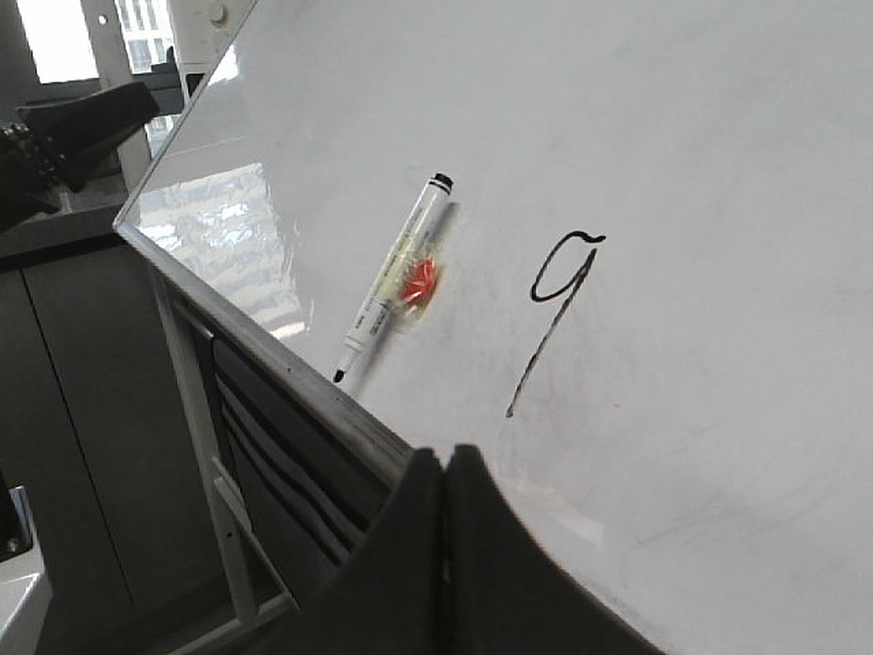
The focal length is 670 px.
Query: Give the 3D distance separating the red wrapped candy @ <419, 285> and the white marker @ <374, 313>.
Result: ~3.1cm
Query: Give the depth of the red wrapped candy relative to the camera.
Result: ~39.8cm
